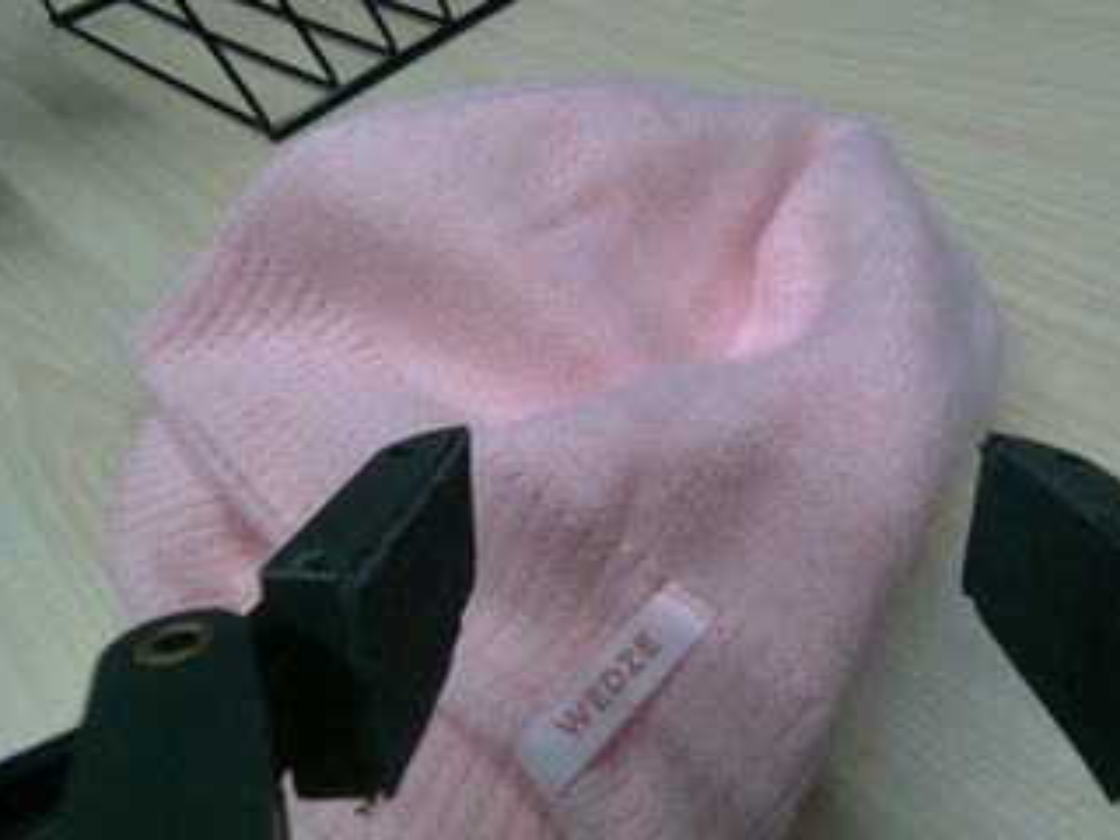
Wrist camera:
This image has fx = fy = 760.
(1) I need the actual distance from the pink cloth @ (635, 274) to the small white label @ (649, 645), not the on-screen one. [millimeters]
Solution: As the crow flies, the pink cloth @ (635, 274) to the small white label @ (649, 645) is 85mm.
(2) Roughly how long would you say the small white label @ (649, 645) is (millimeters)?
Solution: Tip to tip, the small white label @ (649, 645) measures about 37mm.
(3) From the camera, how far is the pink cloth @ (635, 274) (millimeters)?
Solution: The pink cloth @ (635, 274) lies at roughly 174mm from the camera.
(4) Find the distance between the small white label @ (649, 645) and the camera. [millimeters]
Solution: The camera is separated from the small white label @ (649, 645) by 129mm.
